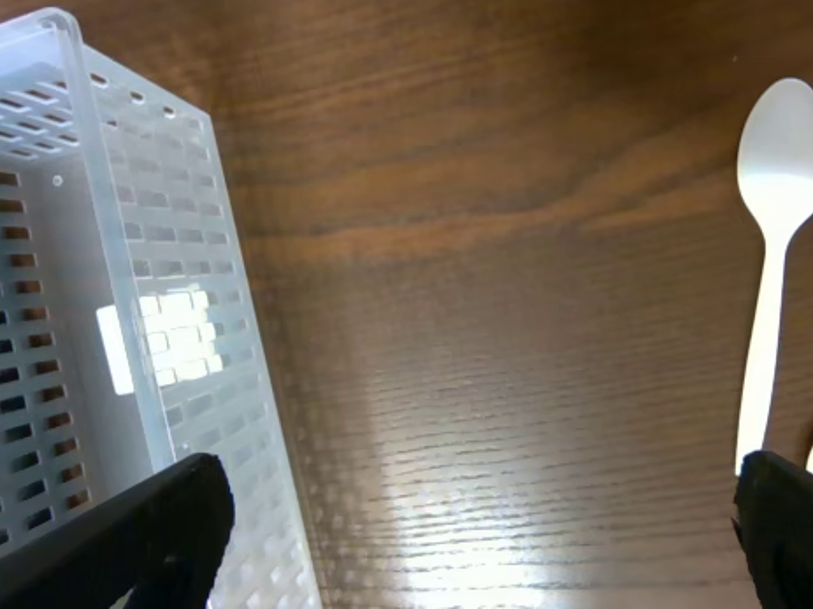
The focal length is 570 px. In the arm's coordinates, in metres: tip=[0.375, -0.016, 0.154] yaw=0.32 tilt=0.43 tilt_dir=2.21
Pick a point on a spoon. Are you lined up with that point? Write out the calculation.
Spoon: at (784, 169)
Spot straight below the gripper: (527, 360)
Error right in the picture ≈ 0.106 m
Error up in the picture ≈ 0.082 m
Picture right, in the arm's axes = (cos(yaw), sin(yaw)) = (cos(0.32), sin(0.32)) = (0.949, 0.315)
Picture up, in the arm's axes = (-sin(yaw), cos(yaw)) = (-0.315, 0.949)
Move = error right × picture right + error up × picture up = 0.106 × (0.949, 0.315) + 0.082 × (-0.315, 0.949) = (0.075, 0.111) m
New position = tip + move = (0.375, -0.016) + (0.075, 0.111) = (0.450, 0.095) m
Length of the move = √(0.075² + 0.111²) = 0.134 m
Lined up (within 0.02 m)? 0.134 ≥ 0.02, so no
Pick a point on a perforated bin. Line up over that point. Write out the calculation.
Perforated bin: at (93, 371)
Spot straight below the gripper: (527, 360)
Error right in the picture ≈ -0.220 m
Error up in the picture ≈ -0.011 m
Picture right, in the arm's axes = (cos(yaw), sin(yaw)) = (cos(0.32), sin(0.32)) = (0.949, 0.315)
Picture up, in the arm's axes = (-sin(yaw), cos(yaw)) = (-0.315, 0.949)
Move = error right × picture right + error up × picture up = -0.220 × (0.949, 0.315) + (-0.011) × (-0.315, 0.949) = (-0.205, -0.080) m
New position = tip + move = (0.375, -0.016) + (-0.205, -0.080) = (0.170, -0.096) m
Length of the move = √((-0.205)² + (-0.080)²) = 0.220 m
Lined up to begin with (within 0.02 m)? 0.220 ≥ 0.02, so no
